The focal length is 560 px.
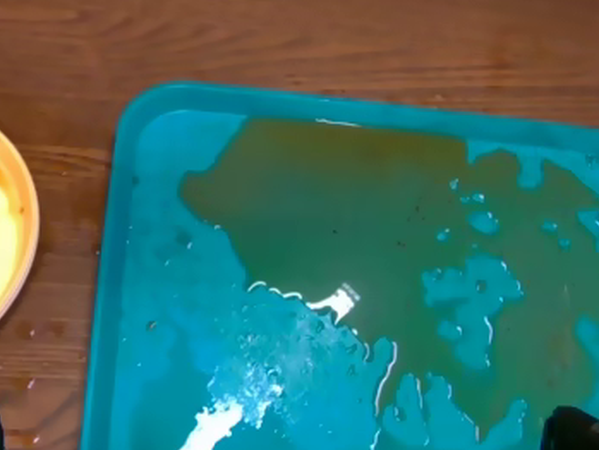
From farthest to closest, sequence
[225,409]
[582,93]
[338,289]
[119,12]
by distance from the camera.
1. [582,93]
2. [119,12]
3. [338,289]
4. [225,409]

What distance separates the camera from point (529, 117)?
1.570 feet

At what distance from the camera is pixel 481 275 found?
1.311 ft

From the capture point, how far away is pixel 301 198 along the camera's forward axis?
1.283 ft

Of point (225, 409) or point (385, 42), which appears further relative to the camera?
point (385, 42)

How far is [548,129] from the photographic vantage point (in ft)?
1.505

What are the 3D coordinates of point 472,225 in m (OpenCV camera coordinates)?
(0.126, 0.001, 0.415)

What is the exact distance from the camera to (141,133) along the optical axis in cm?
38.0

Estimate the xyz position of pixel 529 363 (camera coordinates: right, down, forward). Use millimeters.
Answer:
(154, 93, 381)

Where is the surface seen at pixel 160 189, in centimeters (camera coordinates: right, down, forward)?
(-9.3, -2.3, 36.7)

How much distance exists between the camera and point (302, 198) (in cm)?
39.1

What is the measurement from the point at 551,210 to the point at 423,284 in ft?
0.434

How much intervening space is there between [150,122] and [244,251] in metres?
0.114

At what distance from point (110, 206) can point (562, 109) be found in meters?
0.385

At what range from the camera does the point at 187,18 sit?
43.8cm

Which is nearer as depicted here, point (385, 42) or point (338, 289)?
point (338, 289)

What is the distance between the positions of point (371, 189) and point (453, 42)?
0.180 meters

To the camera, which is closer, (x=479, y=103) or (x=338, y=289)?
(x=338, y=289)

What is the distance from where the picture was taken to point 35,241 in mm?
319

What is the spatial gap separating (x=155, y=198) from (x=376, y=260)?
0.155 m

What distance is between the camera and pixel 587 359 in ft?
1.289

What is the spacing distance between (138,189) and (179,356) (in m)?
0.113

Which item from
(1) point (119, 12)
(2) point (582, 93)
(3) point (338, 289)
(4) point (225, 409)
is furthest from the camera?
(2) point (582, 93)
